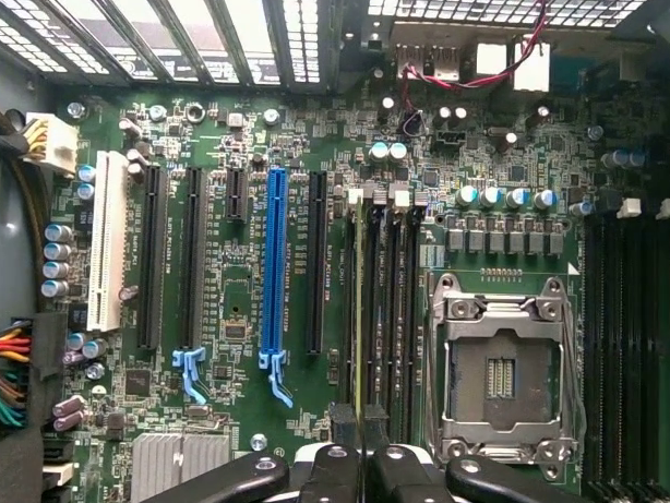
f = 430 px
Q1. Can you tell me whether pixel column 474, row 471 or pixel column 378, row 192 is closer to the camera? Use a full sentence.
A1. Of pixel column 474, row 471 and pixel column 378, row 192, the one in front from the camera's view is pixel column 474, row 471.

Q2. Can you tell me whether pixel column 26, row 487 or pixel column 624, row 465 is closer to the camera? Use a full sentence.
A2. Of pixel column 26, row 487 and pixel column 624, row 465, the one in front from the camera's view is pixel column 26, row 487.

Q3. Can you tell me whether pixel column 214, row 35 or pixel column 132, row 327 is closer to the camera? Use a full sentence.
A3. Of pixel column 214, row 35 and pixel column 132, row 327, the one in front from the camera's view is pixel column 214, row 35.

Q4. Could you estimate how far pixel column 100, row 56 is from the camera? Use a full sentence.
A4. From the viewpoint of this photo, pixel column 100, row 56 is 7.7 inches away.

Q5. Distance of pixel column 214, row 35 relative to pixel column 474, row 471? Use a full sentence.
A5. Measured in 3D, the distance from pixel column 474, row 471 to pixel column 214, row 35 is 7.2 inches.

